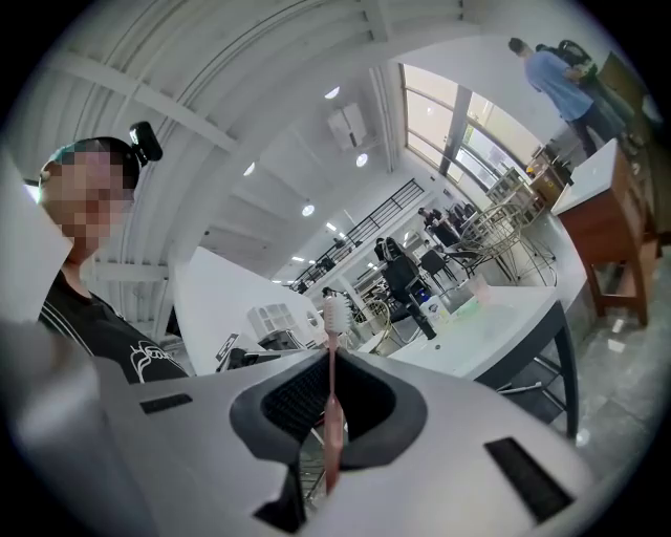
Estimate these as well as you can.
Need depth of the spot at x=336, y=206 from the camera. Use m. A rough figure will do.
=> Somewhere near 6.69 m.
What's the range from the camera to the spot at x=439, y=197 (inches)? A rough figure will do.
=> I'd say 198 in.
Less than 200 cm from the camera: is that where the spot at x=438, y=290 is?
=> no
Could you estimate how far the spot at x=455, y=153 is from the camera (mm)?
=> Somewhere near 3262 mm.
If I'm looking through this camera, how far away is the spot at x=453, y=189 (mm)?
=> It's roughly 4262 mm from the lens.
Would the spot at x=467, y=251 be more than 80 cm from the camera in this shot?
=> yes
